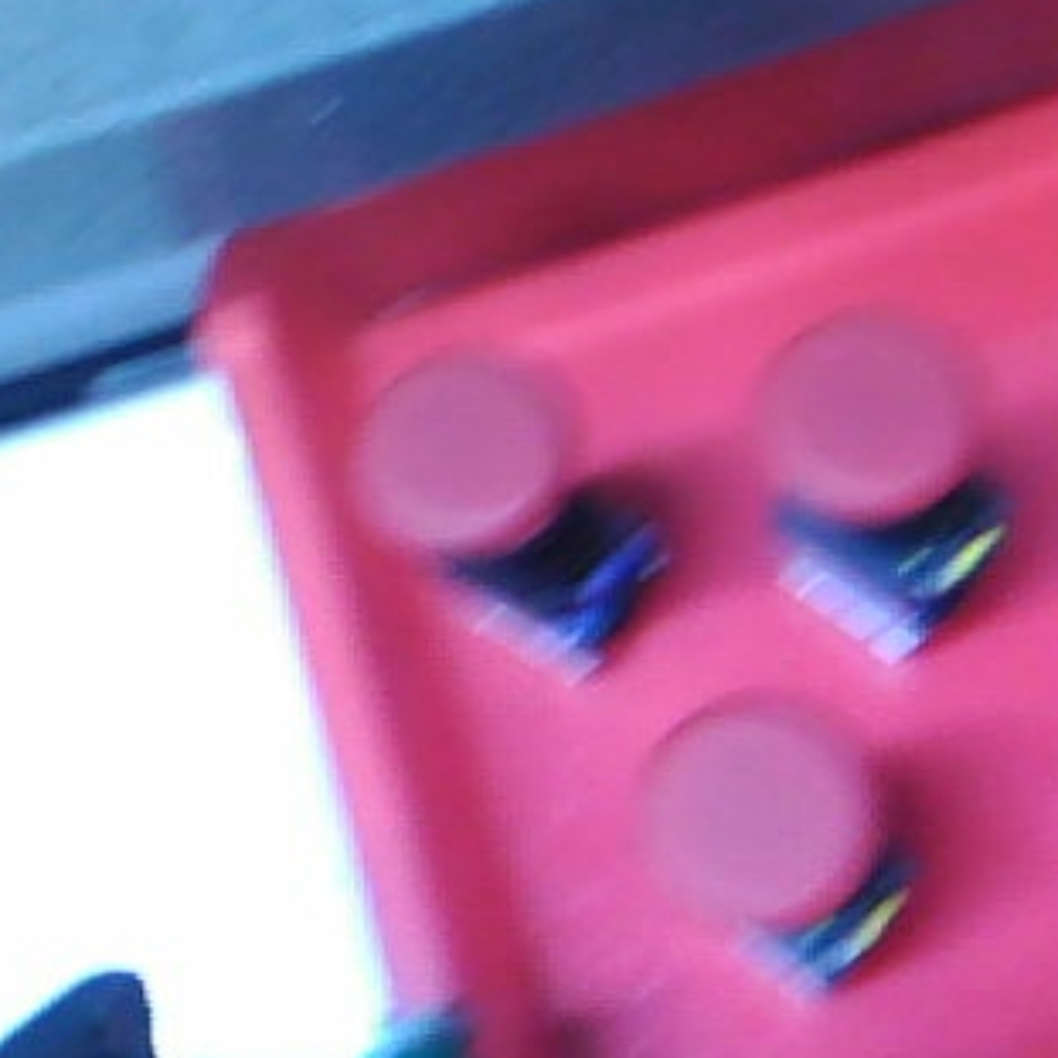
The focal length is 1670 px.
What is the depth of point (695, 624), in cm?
34.6
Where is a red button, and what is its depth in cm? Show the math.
Location: (760, 801)
Edges: (644, 811), (879, 811)
Size in pixels = 879 - 644 = 235 px
Actual size ≈ 3.6 cm
Distance from the camera = focal length * actual size / size in pixels = 1670 * 3.6 / 235 = 25.6 cm
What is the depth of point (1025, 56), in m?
0.357
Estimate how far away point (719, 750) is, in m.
0.259
